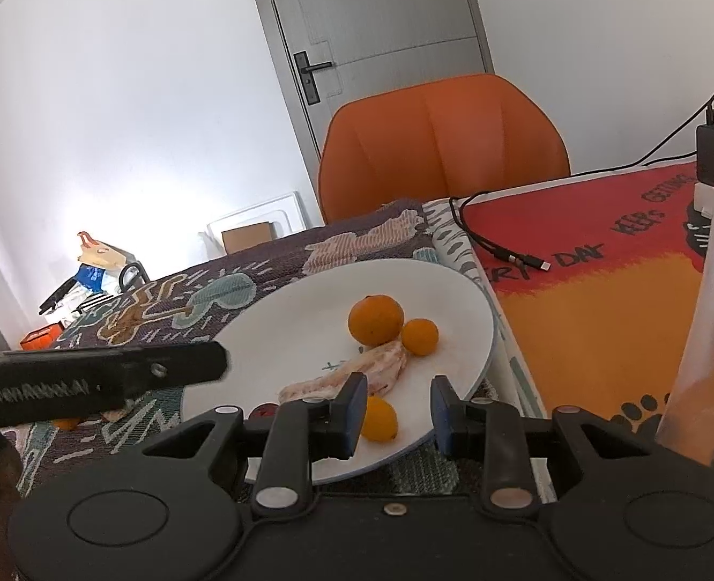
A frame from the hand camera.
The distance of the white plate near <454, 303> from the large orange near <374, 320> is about 5.4 centimeters.
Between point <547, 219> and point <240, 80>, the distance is 154.7 centimeters.
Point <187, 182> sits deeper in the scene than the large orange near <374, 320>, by 144.8 centimeters.
